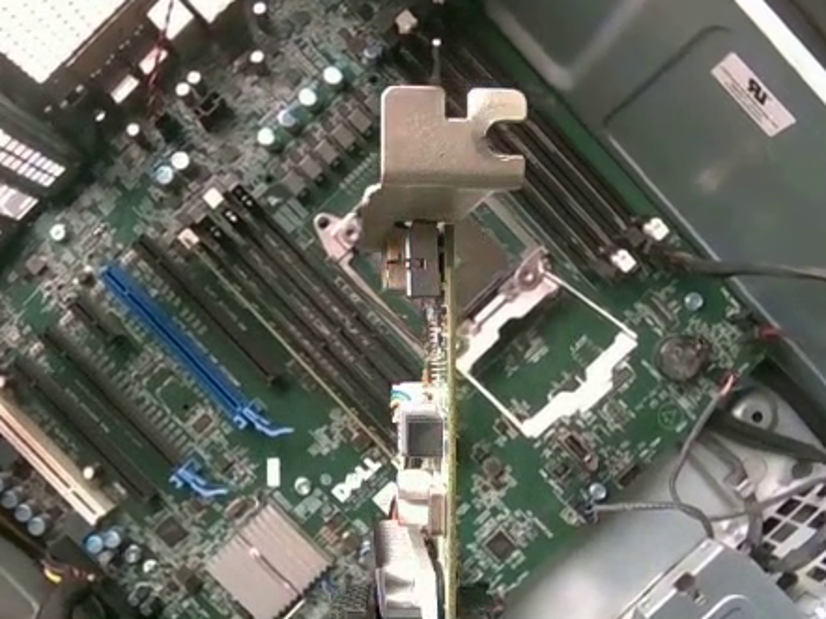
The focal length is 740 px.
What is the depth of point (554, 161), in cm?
34.1
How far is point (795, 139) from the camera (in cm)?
23.7
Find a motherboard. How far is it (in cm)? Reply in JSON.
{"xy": [172, 386], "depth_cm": 34.8}
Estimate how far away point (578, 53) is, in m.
0.307
